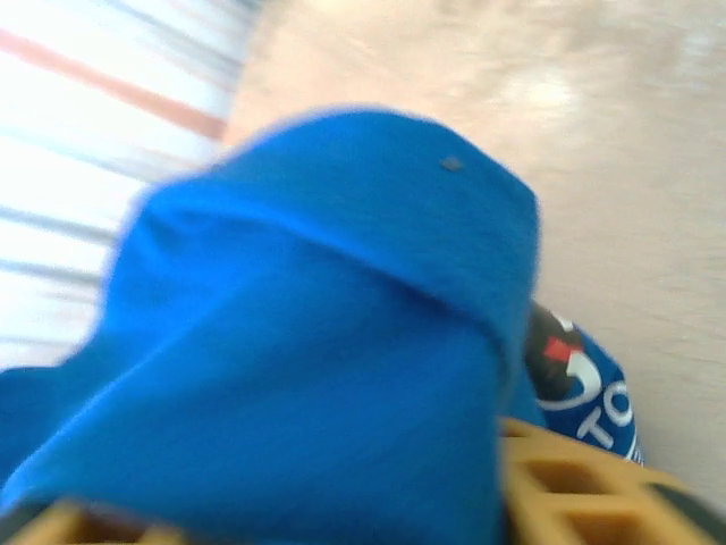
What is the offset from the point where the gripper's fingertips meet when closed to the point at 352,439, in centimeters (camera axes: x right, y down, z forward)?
(-0.2, -1.1, -3.5)

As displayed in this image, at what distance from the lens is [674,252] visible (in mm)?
182

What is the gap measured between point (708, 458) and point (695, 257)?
0.246 feet

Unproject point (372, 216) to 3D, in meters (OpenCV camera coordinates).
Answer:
(0.002, -0.009, 0.075)

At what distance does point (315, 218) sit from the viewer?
72mm

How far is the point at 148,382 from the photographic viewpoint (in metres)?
0.063

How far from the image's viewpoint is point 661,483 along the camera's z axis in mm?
64

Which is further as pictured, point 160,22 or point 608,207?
point 160,22

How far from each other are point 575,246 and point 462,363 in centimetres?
17.3

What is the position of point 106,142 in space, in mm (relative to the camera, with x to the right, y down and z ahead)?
(-391, -195, 681)

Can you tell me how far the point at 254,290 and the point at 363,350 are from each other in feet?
0.066

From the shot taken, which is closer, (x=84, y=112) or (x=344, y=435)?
(x=344, y=435)

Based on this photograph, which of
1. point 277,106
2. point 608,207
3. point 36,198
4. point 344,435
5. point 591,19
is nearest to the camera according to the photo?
point 344,435

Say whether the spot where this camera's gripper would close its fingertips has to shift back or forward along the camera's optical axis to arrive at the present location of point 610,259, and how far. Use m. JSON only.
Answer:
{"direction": "forward", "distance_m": 0.107}

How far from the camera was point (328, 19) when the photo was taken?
1.624 ft

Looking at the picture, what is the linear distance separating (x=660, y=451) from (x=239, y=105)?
0.669 metres

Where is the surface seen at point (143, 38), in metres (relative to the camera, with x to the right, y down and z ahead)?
(-0.335, -0.357, 0.684)

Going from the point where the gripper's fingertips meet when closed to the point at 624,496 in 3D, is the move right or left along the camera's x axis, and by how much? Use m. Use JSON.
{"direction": "right", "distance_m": 0.036}

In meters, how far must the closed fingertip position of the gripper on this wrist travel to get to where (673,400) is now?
0.144

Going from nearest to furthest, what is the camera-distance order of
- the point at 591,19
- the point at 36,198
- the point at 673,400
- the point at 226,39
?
the point at 673,400 → the point at 591,19 → the point at 36,198 → the point at 226,39

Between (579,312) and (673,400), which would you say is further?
(579,312)

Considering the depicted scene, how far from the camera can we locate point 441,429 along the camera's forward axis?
62mm

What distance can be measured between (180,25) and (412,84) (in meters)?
0.546

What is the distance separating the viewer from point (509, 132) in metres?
0.262

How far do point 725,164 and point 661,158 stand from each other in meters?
0.023

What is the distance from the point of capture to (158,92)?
2.327 feet

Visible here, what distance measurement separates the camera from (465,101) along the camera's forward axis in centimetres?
29.6
